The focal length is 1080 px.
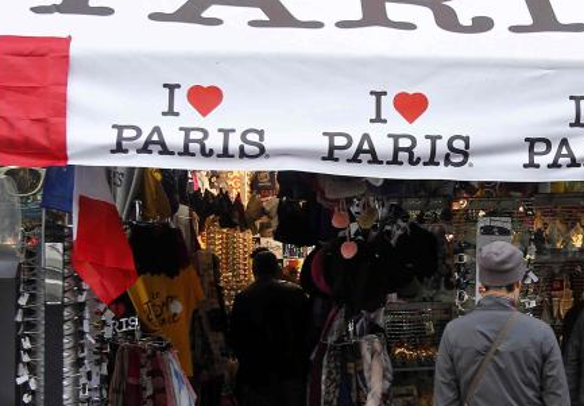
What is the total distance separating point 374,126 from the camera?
15.4 feet

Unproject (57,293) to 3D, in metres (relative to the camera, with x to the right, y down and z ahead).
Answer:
(-1.14, 0.45, 5.43)

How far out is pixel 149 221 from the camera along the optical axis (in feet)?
23.1

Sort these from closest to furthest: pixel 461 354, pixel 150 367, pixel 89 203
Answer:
pixel 461 354 < pixel 89 203 < pixel 150 367

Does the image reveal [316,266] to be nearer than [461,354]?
No

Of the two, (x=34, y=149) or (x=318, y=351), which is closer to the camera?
(x=34, y=149)

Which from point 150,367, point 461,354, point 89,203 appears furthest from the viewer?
point 150,367

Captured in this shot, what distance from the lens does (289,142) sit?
469 centimetres

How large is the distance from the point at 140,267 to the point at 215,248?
282cm

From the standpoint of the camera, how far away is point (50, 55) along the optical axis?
474cm

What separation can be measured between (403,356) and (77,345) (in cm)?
220

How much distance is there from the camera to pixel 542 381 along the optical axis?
437cm

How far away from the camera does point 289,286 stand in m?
8.35

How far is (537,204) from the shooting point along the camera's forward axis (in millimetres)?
6905

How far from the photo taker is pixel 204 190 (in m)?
7.70

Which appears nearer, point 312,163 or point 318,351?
point 312,163

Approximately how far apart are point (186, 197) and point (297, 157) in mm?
2937

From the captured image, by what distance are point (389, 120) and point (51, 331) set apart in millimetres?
1996

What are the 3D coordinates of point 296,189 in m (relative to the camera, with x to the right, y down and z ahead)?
(0.03, -0.08, 6.58)

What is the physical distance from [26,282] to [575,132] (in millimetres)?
2889

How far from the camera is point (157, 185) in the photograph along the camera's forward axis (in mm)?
7040

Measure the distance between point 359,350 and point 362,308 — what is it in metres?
0.26

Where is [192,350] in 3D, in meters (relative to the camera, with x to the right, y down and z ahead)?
(-0.74, 1.10, 8.17)
